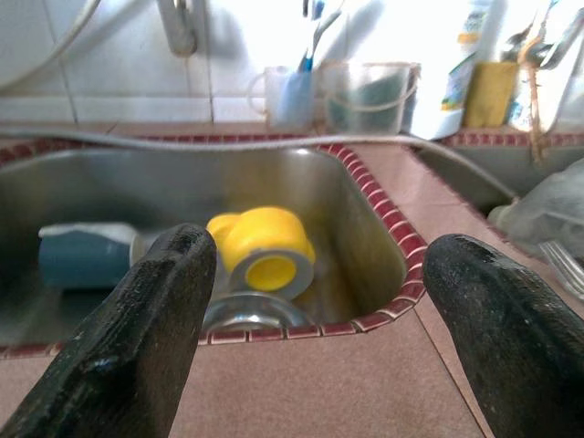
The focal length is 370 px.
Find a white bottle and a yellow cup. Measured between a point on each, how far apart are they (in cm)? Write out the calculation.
White bottle: at (434, 111), depth ≈ 47.0 cm
Yellow cup: at (265, 228), depth ≈ 40.7 cm
Gap across the image ≈ 25.9 cm
Depth gap = 47.0 - 40.7 = 6.3 cm
Total distance = sqrt(gap across the image^2 + depth gap^2) = sqrt(25.9^2 + 6.3^2) = 26.7 cm
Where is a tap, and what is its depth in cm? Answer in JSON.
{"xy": [177, 20], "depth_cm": 41.0}
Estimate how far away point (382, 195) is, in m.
0.35
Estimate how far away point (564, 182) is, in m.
0.51
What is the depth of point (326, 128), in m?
0.48
